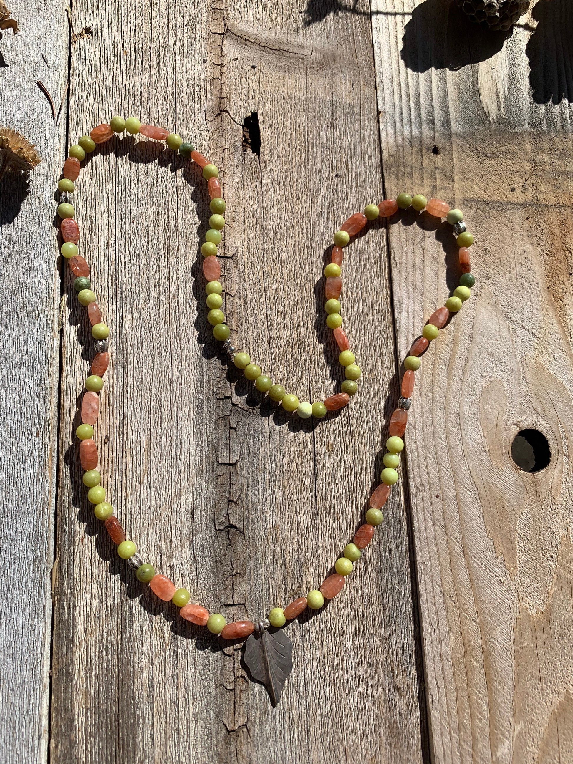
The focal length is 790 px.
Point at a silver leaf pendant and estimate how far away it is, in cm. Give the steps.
Position in the image: (270, 660)
Edge pixels: (265, 630), (276, 704)
Size in pixels = sqrt((276 - 265)^2 + (704 - 630)^2) = 75 px
Actual size: about 3.0 cm
Distance from the camera = focal length * actual size / size in pixels = 790 * 3.0 / 75 = 31.6 cm
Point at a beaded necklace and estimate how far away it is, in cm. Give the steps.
Position in the image: (259, 635)
Edge pixels: (190, 144), (277, 699)
Size in pixels = sqrt((277 - 190)^2 + (699 - 144)^2) = 562 px
Actual size: about 24.3 cm
Distance from the camera = focal length * actual size / size in pixels = 790 * 24.3 / 562 = 34.2 cm
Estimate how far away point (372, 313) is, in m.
0.355
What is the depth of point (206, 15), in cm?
37.5
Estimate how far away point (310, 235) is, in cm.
36.2
